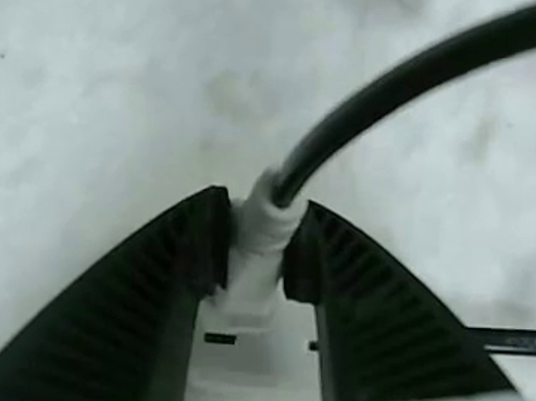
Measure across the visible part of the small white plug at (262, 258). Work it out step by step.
Actual span ~ 1.0 cm
Edge pixels: (230, 248), (281, 264)
Span in the image = sqrt((281 - 230)**2 + (264 - 248)**2) = 53 px
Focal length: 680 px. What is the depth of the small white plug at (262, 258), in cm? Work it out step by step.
Depth = focal length * actual span / span in the image = 680 * 1.0 / 53 = 12.8 cm
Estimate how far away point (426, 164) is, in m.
0.17
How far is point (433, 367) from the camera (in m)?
0.09
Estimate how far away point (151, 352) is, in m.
0.09
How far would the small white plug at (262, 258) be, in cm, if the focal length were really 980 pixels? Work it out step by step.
Depth = focal length * actual span / span in the image = 980 * 1.0 / 53 = 18.5 cm
